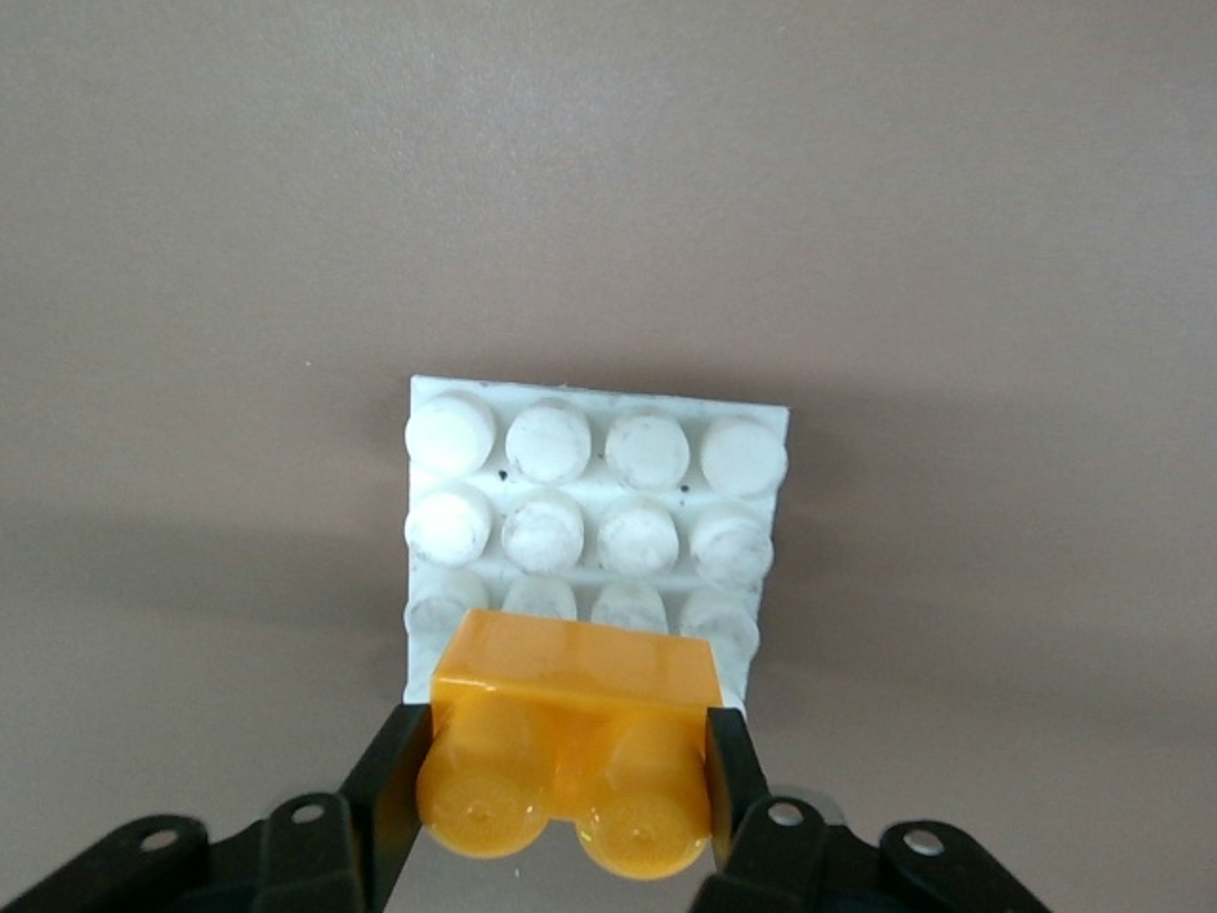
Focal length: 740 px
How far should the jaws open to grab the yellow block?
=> Around 54 mm
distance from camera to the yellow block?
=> Around 148 mm
